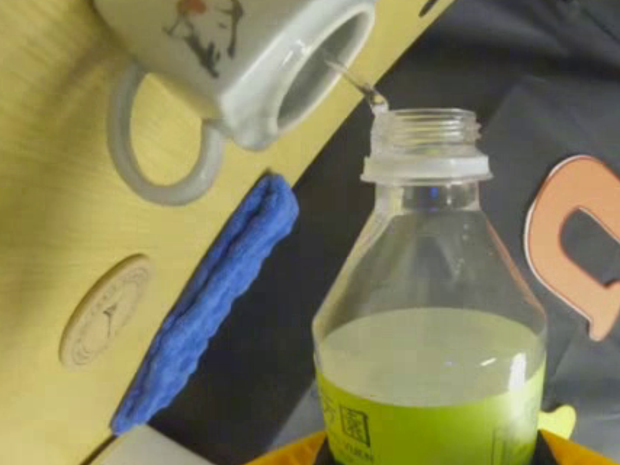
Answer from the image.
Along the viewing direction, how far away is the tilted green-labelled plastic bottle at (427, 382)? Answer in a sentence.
The camera is 9.6cm from the tilted green-labelled plastic bottle at (427, 382).

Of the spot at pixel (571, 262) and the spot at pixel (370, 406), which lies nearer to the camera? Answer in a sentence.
The spot at pixel (370, 406) is in front.

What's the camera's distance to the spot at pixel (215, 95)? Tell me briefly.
Approximately 11.4cm.

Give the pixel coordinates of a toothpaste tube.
I don't see any toothpaste tube in this image.

